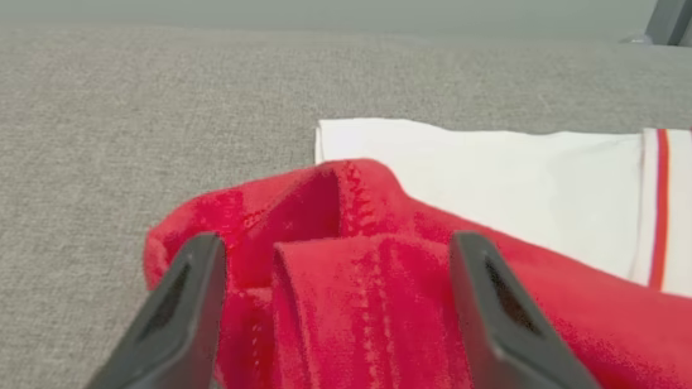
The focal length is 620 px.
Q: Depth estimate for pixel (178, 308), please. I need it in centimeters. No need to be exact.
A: 9 cm.
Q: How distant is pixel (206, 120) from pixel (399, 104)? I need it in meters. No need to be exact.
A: 0.08 m.
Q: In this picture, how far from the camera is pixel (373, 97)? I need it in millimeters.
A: 251 mm.
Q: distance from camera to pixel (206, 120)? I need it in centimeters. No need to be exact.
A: 23 cm.
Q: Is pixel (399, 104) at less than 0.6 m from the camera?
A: Yep.
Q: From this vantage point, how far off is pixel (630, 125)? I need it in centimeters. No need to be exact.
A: 24 cm.
